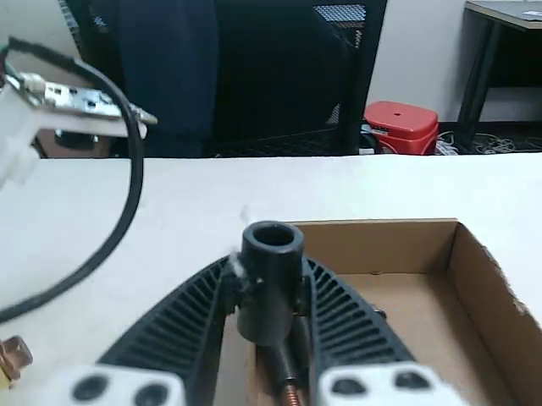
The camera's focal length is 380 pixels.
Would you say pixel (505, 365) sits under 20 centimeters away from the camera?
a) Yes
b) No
b
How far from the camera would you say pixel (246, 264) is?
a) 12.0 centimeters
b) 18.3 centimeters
a
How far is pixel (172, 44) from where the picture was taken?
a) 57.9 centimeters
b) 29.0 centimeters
a
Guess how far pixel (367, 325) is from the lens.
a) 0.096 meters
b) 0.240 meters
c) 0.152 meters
a
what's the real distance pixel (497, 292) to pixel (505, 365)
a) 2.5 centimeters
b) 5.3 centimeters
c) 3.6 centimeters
b
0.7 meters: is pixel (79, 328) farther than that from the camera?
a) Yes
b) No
b
